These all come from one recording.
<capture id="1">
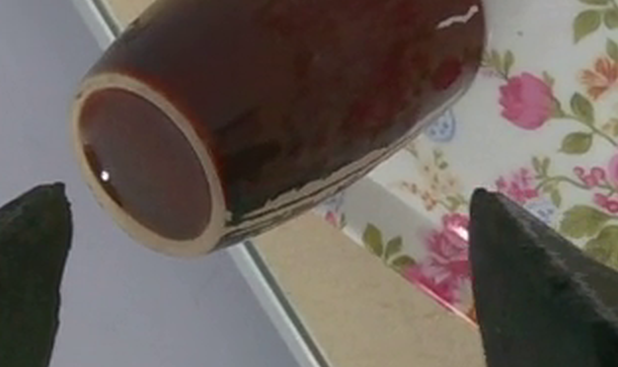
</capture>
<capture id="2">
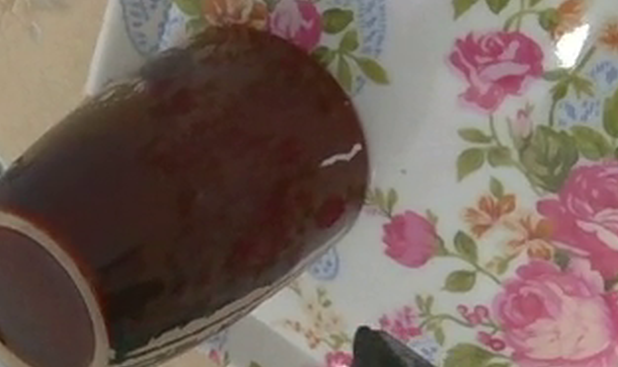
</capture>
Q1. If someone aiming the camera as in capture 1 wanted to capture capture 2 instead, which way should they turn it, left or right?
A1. Right

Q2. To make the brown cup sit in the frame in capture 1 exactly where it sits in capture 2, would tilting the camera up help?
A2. Yes

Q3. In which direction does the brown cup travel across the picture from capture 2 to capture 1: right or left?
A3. Right

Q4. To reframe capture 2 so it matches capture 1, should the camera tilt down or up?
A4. Down

